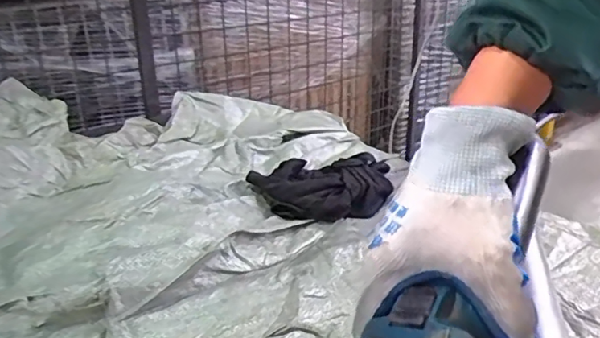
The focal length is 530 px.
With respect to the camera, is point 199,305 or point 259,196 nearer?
point 199,305

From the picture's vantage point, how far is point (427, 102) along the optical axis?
73.49 inches

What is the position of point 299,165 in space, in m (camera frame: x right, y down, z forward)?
(-0.001, -0.005, 0.762)

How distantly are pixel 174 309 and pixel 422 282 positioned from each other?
1.029 ft

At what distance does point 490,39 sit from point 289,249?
388 mm

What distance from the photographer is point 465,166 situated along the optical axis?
0.927ft

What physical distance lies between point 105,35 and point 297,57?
0.540m

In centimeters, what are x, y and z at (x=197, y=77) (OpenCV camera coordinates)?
(-26.8, -23.8, 137.2)

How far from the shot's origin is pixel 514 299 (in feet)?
0.868

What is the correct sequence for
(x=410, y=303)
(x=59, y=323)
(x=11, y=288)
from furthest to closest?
(x=11, y=288), (x=59, y=323), (x=410, y=303)

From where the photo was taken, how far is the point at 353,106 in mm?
1721

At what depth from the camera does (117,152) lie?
84.7 cm

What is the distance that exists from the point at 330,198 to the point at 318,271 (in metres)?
0.134

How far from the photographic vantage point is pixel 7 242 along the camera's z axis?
0.624m

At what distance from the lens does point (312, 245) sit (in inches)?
24.96

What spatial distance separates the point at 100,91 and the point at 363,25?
79.8cm

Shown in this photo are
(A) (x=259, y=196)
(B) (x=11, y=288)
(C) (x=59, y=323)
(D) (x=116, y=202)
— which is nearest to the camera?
(C) (x=59, y=323)

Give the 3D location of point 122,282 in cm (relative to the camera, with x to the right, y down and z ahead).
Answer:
(-17.0, 10.9, 50.5)

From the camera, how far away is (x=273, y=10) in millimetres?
1393

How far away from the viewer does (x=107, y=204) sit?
24.62 inches

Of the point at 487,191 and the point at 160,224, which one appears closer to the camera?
the point at 487,191

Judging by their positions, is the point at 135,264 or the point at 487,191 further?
the point at 135,264

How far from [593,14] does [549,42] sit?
38 millimetres
